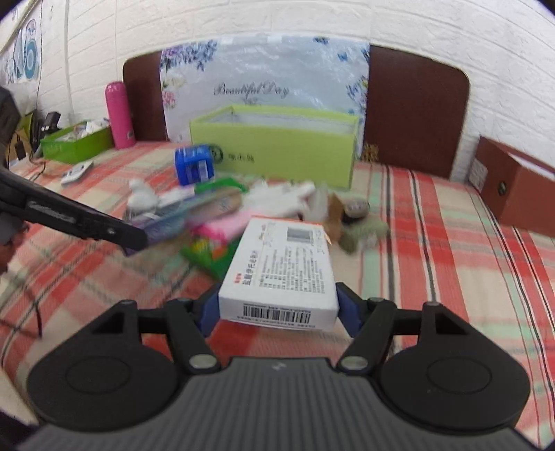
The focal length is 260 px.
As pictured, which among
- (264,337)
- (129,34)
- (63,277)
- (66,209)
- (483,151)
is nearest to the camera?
(66,209)

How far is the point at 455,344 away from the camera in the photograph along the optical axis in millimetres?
55

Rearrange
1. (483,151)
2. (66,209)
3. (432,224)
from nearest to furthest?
(66,209) < (432,224) < (483,151)

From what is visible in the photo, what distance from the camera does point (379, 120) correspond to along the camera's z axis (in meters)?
0.45

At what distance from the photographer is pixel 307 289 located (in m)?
0.13

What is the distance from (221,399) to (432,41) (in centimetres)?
58.6

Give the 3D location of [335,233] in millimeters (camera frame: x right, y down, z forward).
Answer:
(68, 9, 304)

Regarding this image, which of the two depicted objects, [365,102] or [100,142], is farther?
[100,142]

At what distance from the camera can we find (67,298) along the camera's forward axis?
0.672 feet

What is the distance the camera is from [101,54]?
53.9 cm

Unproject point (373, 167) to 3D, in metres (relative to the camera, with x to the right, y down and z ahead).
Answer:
(0.183, -0.113, 0.468)

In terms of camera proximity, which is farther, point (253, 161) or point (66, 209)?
point (253, 161)

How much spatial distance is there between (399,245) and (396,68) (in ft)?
1.12

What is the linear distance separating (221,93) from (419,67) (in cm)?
42.3

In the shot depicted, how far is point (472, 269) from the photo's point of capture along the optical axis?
253 millimetres

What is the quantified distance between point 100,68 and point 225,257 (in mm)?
828

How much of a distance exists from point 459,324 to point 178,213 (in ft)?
0.74

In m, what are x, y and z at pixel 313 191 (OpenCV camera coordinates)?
(0.046, -0.046, 0.338)

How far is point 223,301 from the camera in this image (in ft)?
0.39

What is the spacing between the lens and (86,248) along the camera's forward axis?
0.27 m

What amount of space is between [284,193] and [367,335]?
26.1cm

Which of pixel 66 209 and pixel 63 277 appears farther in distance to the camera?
pixel 63 277

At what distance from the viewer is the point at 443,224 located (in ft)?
1.06
